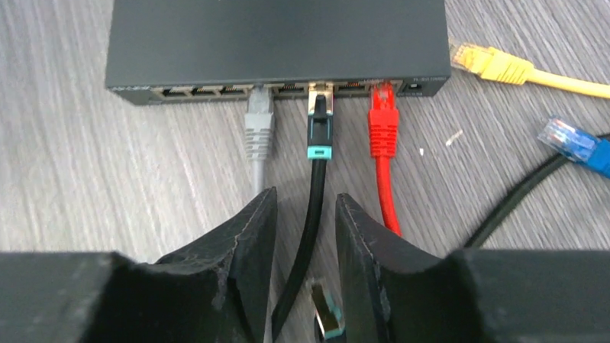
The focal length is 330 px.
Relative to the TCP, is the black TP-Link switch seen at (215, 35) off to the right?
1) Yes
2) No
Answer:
2) No
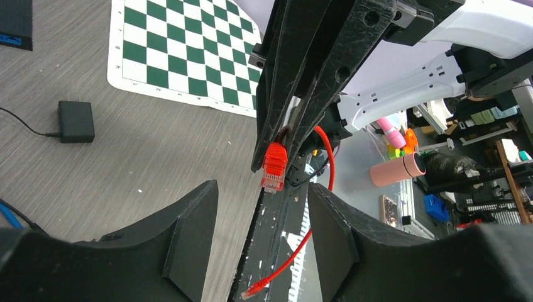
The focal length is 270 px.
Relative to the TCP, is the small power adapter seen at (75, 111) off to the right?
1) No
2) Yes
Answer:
1) No
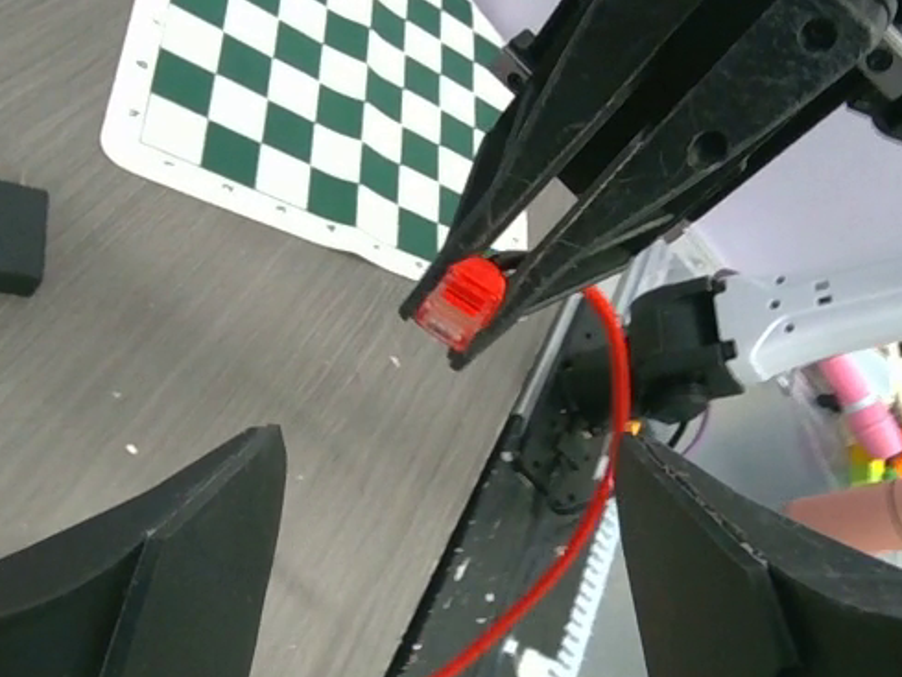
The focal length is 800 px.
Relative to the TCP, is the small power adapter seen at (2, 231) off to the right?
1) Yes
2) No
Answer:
2) No
